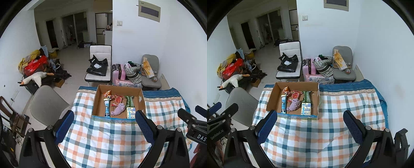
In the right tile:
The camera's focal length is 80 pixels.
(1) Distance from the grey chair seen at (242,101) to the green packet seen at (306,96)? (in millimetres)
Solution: Estimated: 771 mm.
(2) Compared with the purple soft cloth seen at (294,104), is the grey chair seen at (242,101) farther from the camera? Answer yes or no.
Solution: Yes.
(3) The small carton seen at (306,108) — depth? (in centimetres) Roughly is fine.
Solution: Roughly 50 cm.
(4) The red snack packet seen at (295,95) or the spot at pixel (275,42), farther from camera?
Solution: I think the spot at pixel (275,42).
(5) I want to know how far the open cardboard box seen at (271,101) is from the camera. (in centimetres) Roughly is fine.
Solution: Its depth is about 52 cm.
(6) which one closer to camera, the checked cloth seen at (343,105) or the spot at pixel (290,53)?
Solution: That would be the checked cloth seen at (343,105).
